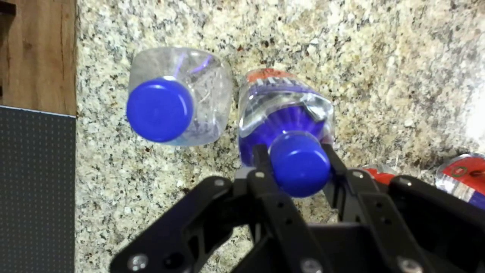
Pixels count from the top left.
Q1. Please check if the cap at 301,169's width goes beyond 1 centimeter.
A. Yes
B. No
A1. A

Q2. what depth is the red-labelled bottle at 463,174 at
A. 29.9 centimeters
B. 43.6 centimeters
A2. A

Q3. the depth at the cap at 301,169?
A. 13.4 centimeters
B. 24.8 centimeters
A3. A

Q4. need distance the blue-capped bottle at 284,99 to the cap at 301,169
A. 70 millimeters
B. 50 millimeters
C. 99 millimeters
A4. B

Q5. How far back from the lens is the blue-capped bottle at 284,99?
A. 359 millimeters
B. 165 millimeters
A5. B

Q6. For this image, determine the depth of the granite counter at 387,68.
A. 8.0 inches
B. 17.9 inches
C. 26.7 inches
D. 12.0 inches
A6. D

